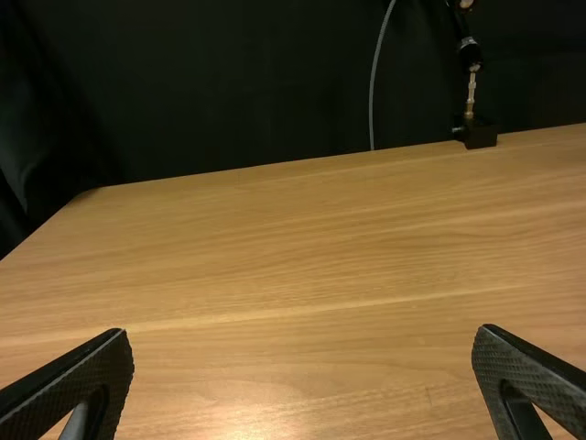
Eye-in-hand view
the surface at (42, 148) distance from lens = 56.2 centimeters
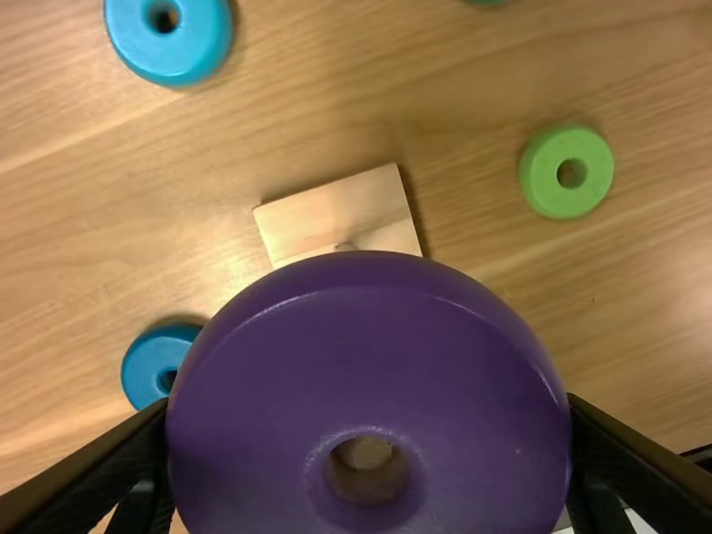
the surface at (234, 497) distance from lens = 7.5 centimeters
